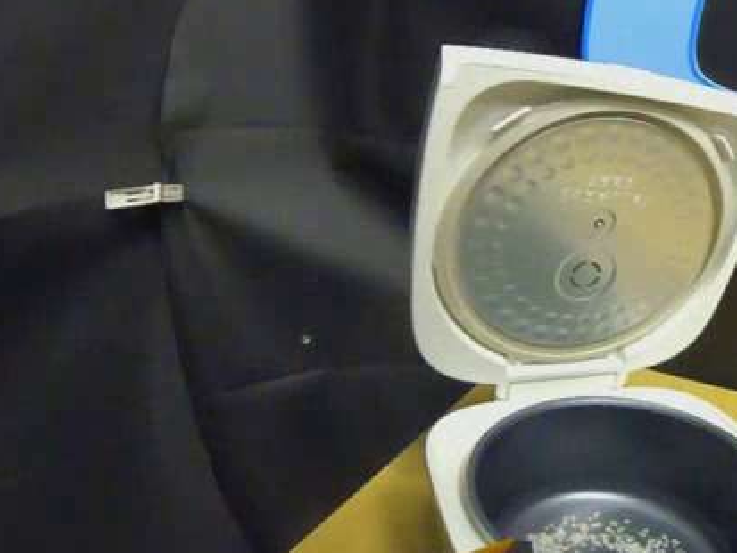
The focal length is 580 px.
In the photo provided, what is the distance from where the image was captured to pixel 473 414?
1.255 feet

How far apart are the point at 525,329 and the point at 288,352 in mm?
475

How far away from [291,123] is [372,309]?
0.30m

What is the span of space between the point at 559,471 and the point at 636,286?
17.6cm

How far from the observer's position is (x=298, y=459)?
0.82m

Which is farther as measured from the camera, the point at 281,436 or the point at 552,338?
the point at 281,436

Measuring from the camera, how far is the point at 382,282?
0.79 metres

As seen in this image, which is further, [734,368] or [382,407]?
[382,407]

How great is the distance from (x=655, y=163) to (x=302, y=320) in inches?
22.20

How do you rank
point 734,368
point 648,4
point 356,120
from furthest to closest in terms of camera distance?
point 356,120 → point 734,368 → point 648,4

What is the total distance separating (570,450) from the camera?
1.296 feet

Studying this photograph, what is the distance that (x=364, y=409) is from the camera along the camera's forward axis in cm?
84.6

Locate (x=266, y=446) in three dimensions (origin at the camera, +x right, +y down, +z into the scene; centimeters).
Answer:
(-16.9, 26.3, 80.3)

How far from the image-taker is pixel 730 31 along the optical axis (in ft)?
1.30

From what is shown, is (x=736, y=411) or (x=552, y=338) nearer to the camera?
(x=552, y=338)

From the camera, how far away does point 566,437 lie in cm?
39.1

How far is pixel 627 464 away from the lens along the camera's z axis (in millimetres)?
392

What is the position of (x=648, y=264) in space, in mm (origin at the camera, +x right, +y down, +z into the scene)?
(192, -10, 360)

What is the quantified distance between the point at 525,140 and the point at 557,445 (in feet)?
0.82

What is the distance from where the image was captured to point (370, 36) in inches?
25.27

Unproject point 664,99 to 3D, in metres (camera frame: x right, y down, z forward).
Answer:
(0.160, -0.121, 0.284)

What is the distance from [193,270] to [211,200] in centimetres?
9.7

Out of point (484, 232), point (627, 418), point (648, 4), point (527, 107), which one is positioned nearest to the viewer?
point (527, 107)
